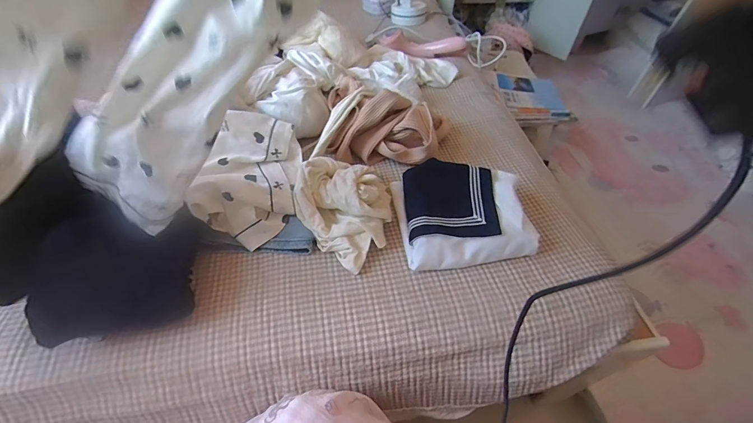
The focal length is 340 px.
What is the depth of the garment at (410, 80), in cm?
97.4
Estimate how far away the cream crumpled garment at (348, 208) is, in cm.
65.4
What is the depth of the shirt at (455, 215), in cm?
66.1
